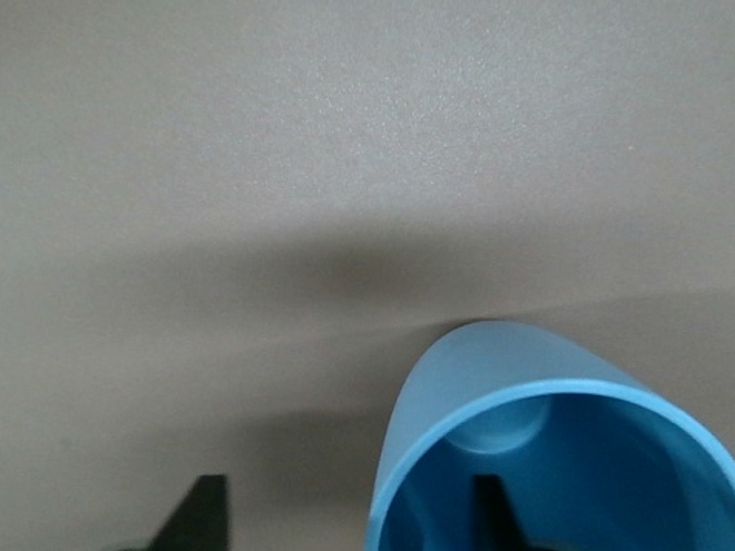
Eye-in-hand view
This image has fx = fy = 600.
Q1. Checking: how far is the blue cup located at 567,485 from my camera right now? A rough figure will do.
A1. 20 centimetres

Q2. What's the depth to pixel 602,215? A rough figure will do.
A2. 21 centimetres

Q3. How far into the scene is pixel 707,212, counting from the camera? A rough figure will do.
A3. 20 centimetres

